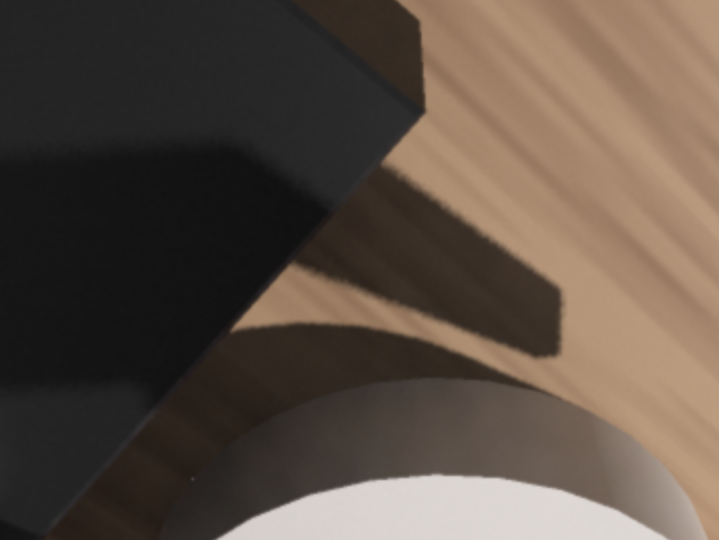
| nearer to lens (point [248, 467] / the box at [0, 93]) | The box at [0, 93] |
| more distant of point [378, 315] / point [224, 211] | Point [378, 315] |
| measured depth of point [434, 491] | 136 mm |
| camera depth of point [554, 459] | 141 mm |
